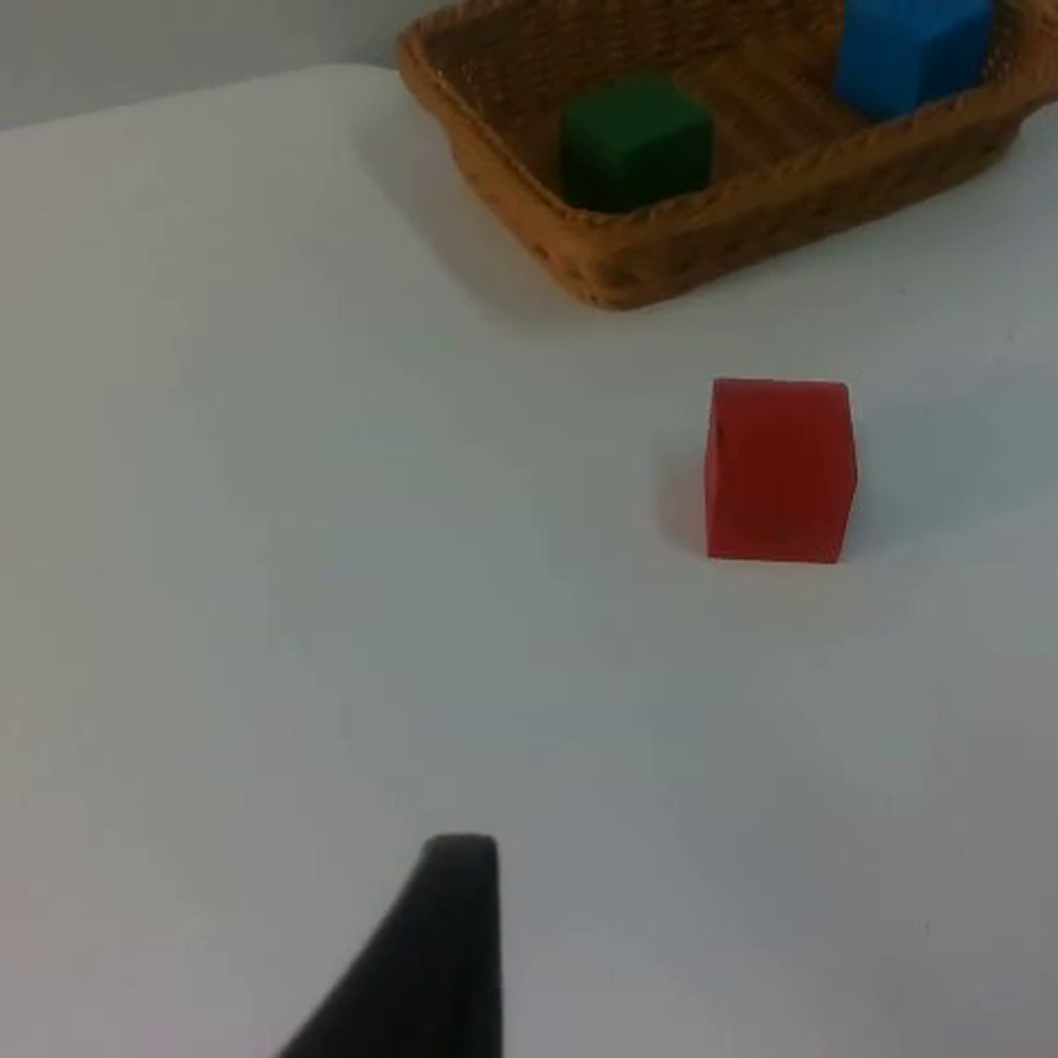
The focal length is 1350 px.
width of the red cube, in centimetres? Reply in plain English.

The red cube is approximately 5.2 centimeters in width.

Checking: how far is the basket from my camera right now, in centimetres? Reply in plain English.

The distance between the lens and the basket is 59.0 centimeters.

